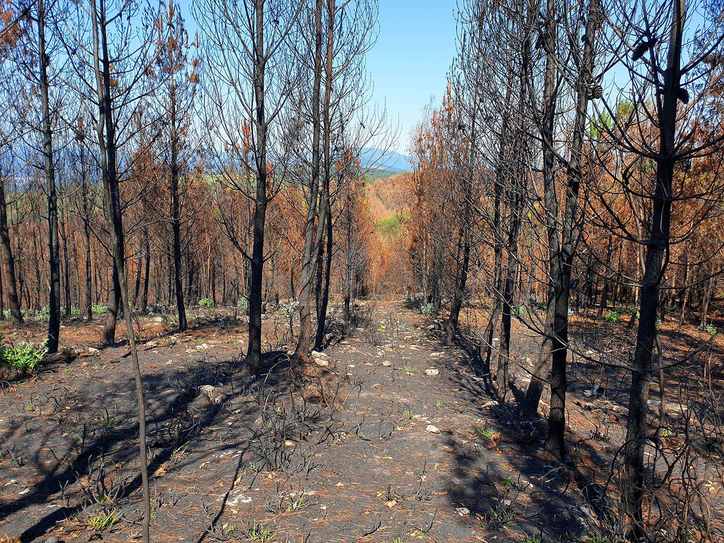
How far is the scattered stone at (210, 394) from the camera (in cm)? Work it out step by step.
Edges: (202, 385), (220, 402)
True size ≈ 36.8 cm
Size in the image = sqrt((220 - 202)^2 + (402 - 385)^2) = 25 px
Focal length ≈ 410 px
Distance from the camera = focal length * true size / size in the image = 410 * 36.8 / 25 = 603.5 cm
